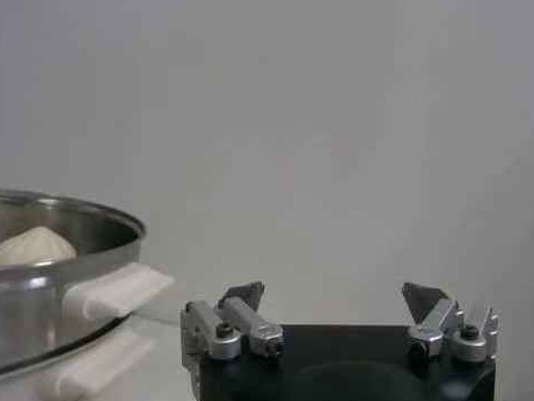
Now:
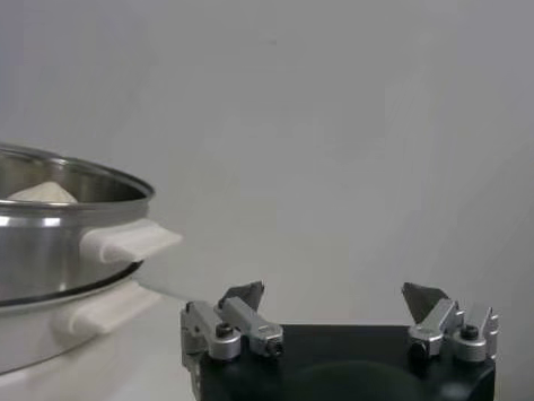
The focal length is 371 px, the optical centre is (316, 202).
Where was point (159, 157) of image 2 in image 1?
[153, 185]
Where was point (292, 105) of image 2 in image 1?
[283, 124]
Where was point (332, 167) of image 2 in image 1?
[328, 185]
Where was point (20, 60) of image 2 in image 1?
[8, 96]
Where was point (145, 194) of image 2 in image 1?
[136, 233]
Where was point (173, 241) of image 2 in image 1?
[164, 285]
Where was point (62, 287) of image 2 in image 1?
[49, 347]
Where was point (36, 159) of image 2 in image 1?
[24, 201]
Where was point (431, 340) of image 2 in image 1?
on the gripper
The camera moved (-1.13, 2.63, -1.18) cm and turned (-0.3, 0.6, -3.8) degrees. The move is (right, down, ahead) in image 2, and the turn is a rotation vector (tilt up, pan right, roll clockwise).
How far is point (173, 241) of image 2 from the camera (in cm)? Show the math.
Same point in image 1: (164, 285)
Lens distortion: small
With the camera's turn undone = (164, 285) rotated by (0.3, -0.6, 3.8) degrees = (154, 273)
Parallax in y = 273 - 241 = 32 px
Pixels from centre = 273 - 202 = 71 px
Depth = (focal length * move down - pixels from centre * move ahead) / parallax = (371 * 2.63 - 71 * (-1.18)) / 32 = (975.73 - (-83.78)) / 32 = 1059.51 / 32 = 33.1 cm
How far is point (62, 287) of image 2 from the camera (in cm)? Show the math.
Same point in image 1: (49, 347)
Lens distortion: small
With the camera's turn undone = (49, 347) rotated by (0.3, -0.6, 3.8) degrees = (35, 328)
Parallax in y = 328 - 287 = 41 px
Pixels from centre = 328 - 202 = 126 px
Depth = (focal length * move down - pixels from centre * move ahead) / parallax = (371 * 2.63 - 126 * (-1.18)) / 41 = (975.73 - (-148.68)) / 41 = 1124.41 / 41 = 27.4 cm
